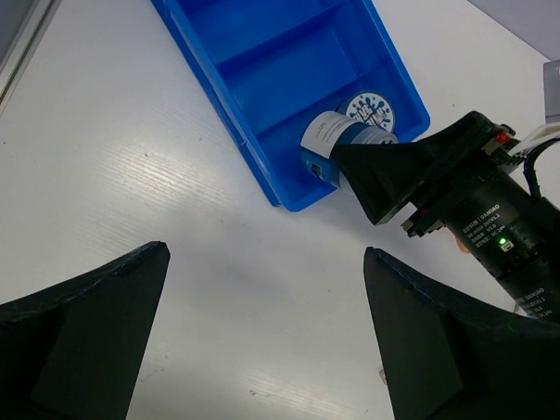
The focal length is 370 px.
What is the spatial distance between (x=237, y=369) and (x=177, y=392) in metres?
0.08

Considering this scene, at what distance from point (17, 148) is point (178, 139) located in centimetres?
17.0

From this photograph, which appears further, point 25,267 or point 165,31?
point 165,31

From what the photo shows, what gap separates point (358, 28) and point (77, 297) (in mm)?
430

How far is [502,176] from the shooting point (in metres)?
0.25

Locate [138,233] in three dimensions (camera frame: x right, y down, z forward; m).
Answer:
(-0.164, 0.027, 0.420)

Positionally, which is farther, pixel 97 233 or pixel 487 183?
pixel 97 233

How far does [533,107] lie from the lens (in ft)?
1.82

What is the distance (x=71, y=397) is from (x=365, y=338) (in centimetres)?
46.0

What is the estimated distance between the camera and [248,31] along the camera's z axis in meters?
0.44

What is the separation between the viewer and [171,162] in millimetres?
427

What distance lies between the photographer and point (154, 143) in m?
0.42

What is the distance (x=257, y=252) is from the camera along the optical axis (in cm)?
45.4

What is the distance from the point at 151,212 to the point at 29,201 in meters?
0.13

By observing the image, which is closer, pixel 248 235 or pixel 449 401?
pixel 449 401

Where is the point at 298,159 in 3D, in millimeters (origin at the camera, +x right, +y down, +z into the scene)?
(23, -63, 459)

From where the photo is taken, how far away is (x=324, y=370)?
0.48 m

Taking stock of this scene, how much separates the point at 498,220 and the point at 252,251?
10.99 inches

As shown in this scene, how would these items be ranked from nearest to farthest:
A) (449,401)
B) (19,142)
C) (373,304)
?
(449,401), (373,304), (19,142)

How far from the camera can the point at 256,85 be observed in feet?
1.46

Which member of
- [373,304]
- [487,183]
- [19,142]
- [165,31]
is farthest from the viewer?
[165,31]

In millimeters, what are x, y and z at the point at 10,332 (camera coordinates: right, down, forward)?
(-48, 22, 64)

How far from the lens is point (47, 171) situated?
1.300 feet
